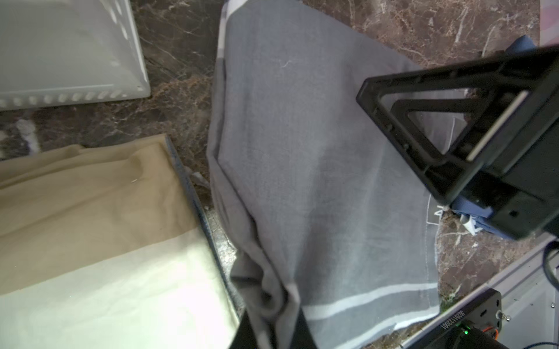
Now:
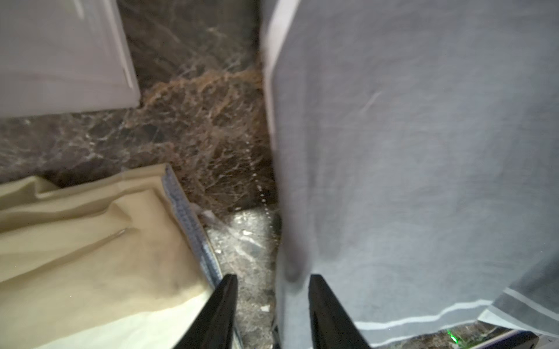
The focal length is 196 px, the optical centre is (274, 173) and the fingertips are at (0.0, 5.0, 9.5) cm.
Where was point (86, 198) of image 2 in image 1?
[111, 153]
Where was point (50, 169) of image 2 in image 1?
[85, 141]
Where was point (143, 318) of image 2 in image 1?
[151, 249]
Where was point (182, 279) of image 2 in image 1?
[180, 212]
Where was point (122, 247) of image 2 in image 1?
[135, 186]
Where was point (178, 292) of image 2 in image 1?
[178, 223]
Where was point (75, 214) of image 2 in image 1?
[105, 160]
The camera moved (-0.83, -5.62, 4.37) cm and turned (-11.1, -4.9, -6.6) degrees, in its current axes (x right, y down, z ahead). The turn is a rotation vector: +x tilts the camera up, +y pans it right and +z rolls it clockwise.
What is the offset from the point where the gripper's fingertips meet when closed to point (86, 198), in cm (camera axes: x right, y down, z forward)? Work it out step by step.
Match in image 1: (111, 153)
Lens distortion: small
Corrected for the turn = (111, 153) rotated by (11.1, 4.9, 6.6) degrees = (136, 98)
Parallax in y = 98 - 198 = -100 px
Pixels from centre = 98 - 173 = -75 px
Depth = (focal length · move down - pixels from centre · move ahead) / parallax = (196 · (-5.62) - (-75) · 4.37) / (-100) = (-1101.52 - (-327.75)) / (-100) = -773.77 / (-100) = 7.7 cm
Right of the camera = (x - centre x) · depth / focal length = (86 - 274) · 7.7 / 196 = -7.4 cm
Down from the camera = (y - centre y) · depth / focal length = (198 - 173) · 7.7 / 196 = 1.0 cm
From the fingertips = (right, down, depth) - fingertips = (-7.4, 1.0, 7.7) - (0.0, 5.0, 9.5) = (-7.4, -4.0, -1.8) cm
Is that point where the fingertips would close? no
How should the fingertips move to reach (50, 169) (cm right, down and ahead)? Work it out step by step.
Match in image 1: (85, 141)
Lens distortion: small
Corrected for the turn = (85, 141) rotated by (11.1, 4.9, 6.6) degrees = (112, 84)
Parallax in y = 84 - 169 = -85 px
Pixels from centre = 84 - 173 = -89 px
Depth = (focal length · move down - pixels from centre · move ahead) / parallax = (196 · (-5.62) - (-89) · 4.37) / (-85) = (-1101.52 - (-388.93)) / (-85) = -712.59 / (-85) = 8.4 cm
Right of the camera = (x - centre x) · depth / focal length = (50 - 274) · 8.4 / 196 = -9.6 cm
Down from the camera = (y - centre y) · depth / focal length = (169 - 173) · 8.4 / 196 = -0.2 cm
From the fingertips = (right, down, depth) - fingertips = (-9.6, -0.2, 8.4) - (0.0, 5.0, 9.5) = (-9.6, -5.2, -1.1) cm
Is that point where the fingertips would close? no
